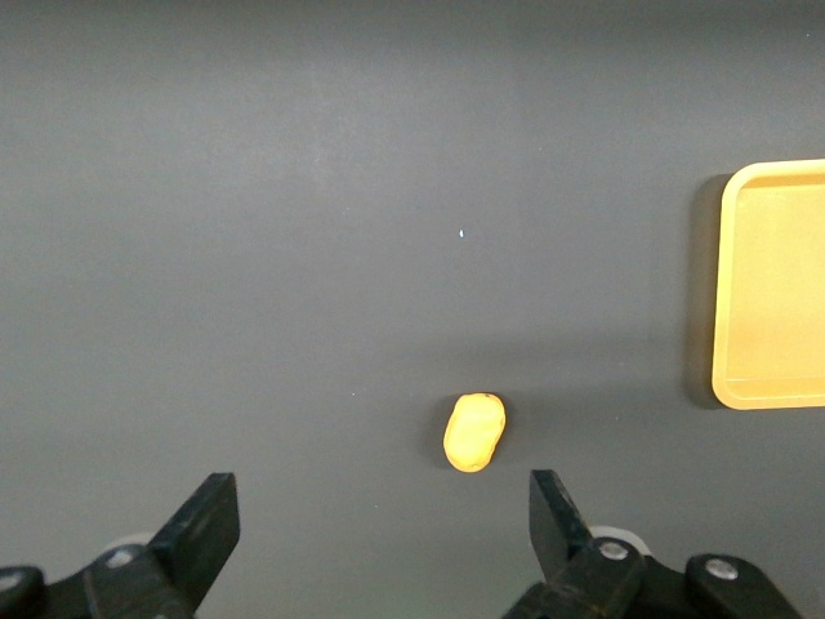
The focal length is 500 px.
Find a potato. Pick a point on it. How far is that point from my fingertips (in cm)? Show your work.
Where the fingertips would meet: pixel (385, 504), depth ≈ 16.4 cm
Potato: pixel (473, 432), depth ≈ 54.0 cm
Forward = object depth − fingertip depth = 54.0 − 16.4 = 37.6 cm
Right of the fingertips ≈ 7.2 cm
Down from the fingertips ≈ 6.5 cm
Total distance = √(forward² + right² + down²) = √(37.6² + 7.2² + 6.5²) = 38.8 cm
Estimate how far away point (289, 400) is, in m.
0.588
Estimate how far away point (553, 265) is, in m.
0.554
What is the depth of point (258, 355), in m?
0.579
